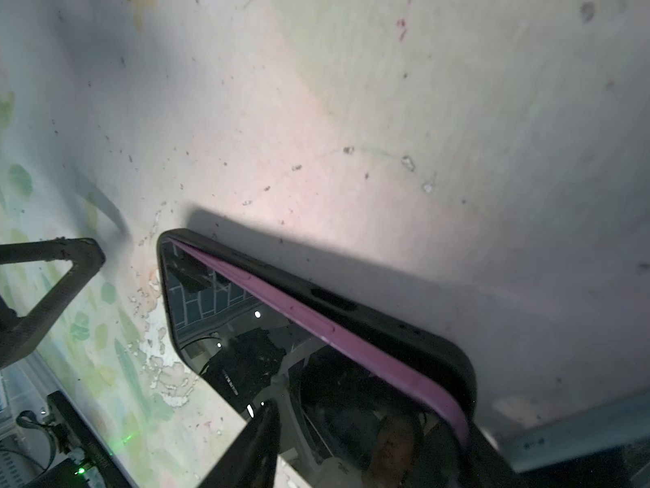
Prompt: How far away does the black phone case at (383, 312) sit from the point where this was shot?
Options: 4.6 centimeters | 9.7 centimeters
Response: 9.7 centimeters

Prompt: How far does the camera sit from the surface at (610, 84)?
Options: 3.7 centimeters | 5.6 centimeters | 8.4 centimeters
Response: 5.6 centimeters

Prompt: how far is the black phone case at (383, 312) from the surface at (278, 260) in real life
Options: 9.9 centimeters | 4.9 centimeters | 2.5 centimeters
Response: 4.9 centimeters

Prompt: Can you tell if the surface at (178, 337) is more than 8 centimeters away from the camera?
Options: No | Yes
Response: Yes

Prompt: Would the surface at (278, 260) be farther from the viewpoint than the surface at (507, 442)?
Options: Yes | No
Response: Yes

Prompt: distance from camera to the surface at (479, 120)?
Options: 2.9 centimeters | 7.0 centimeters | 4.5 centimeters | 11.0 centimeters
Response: 7.0 centimeters

